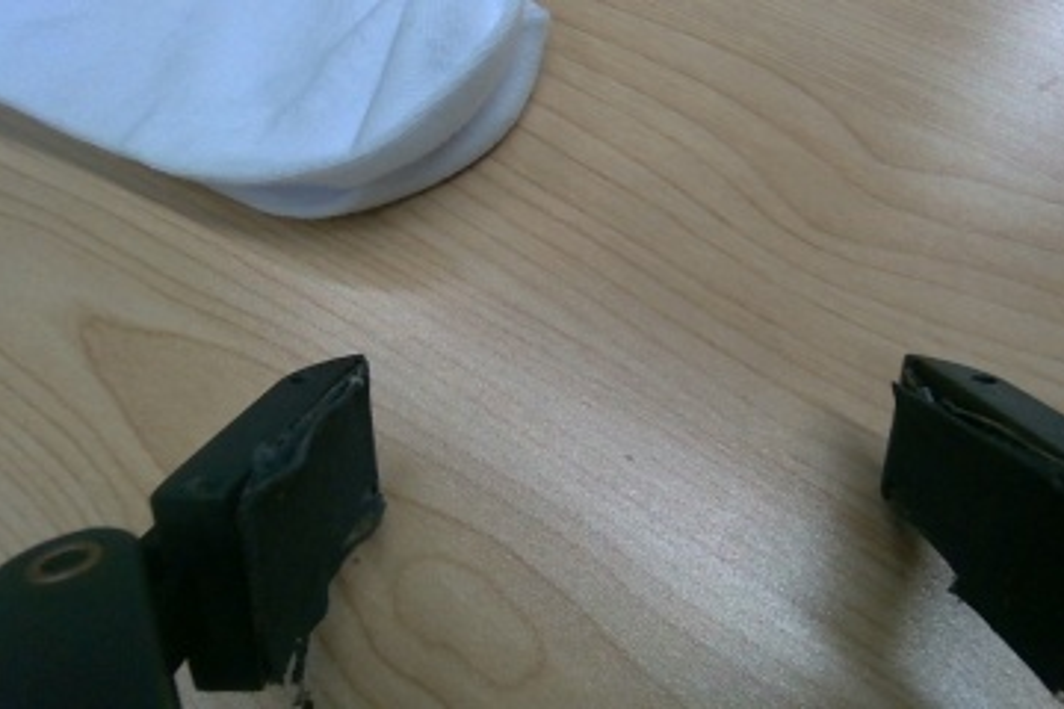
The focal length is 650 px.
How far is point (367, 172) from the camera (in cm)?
11.8
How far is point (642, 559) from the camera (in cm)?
9.8
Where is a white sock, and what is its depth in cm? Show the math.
Location: (317, 104)
Opposite edges: (16, 109), (521, 109)
Size in pixels = 521 - 16 = 505 px
Physical size ≈ 11.0 cm
Distance = focal length * physical size / size in pixels = 650 * 11.0 / 505 = 14.2 cm
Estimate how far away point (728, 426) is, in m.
0.11
